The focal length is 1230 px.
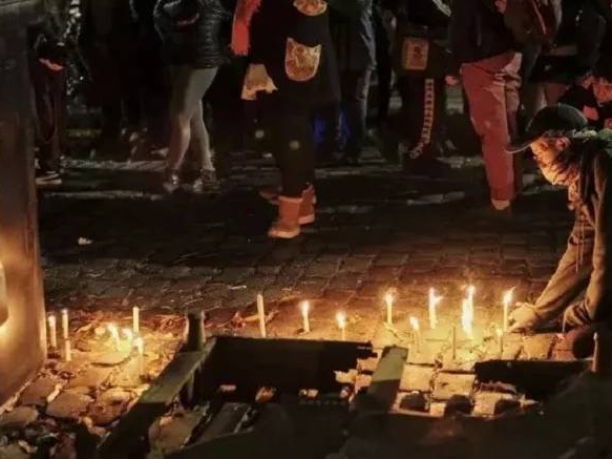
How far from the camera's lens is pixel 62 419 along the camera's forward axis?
5.65 m

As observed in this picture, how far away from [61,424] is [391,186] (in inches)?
221

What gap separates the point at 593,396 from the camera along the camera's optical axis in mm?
4488

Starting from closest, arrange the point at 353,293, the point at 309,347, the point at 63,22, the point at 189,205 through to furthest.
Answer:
the point at 309,347, the point at 353,293, the point at 189,205, the point at 63,22

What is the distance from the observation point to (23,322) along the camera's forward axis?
19.2 feet

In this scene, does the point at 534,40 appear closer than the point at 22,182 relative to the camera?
No

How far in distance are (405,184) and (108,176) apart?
2.90 m

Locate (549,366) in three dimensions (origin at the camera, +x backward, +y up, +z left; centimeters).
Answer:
(-542, -60, -107)

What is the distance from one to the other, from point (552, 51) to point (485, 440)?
5918mm

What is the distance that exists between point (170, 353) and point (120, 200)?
4275 millimetres

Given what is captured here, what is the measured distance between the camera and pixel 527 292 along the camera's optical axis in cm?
752

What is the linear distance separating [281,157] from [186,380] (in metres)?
3.61

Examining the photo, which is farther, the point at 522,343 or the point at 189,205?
the point at 189,205

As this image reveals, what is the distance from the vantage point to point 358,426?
4.47 meters

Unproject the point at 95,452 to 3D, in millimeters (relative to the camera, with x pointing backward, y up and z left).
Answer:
(-4310, -779, 738)

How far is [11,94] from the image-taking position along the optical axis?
541 cm

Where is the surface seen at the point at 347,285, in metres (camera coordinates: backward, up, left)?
(-7.77, -0.35, -0.26)

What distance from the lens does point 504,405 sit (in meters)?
4.99

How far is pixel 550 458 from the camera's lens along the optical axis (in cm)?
431

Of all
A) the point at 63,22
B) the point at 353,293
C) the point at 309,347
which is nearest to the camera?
the point at 309,347

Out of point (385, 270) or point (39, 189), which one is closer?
point (385, 270)

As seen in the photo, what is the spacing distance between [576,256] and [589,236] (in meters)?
0.15

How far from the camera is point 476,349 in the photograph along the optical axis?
642 centimetres
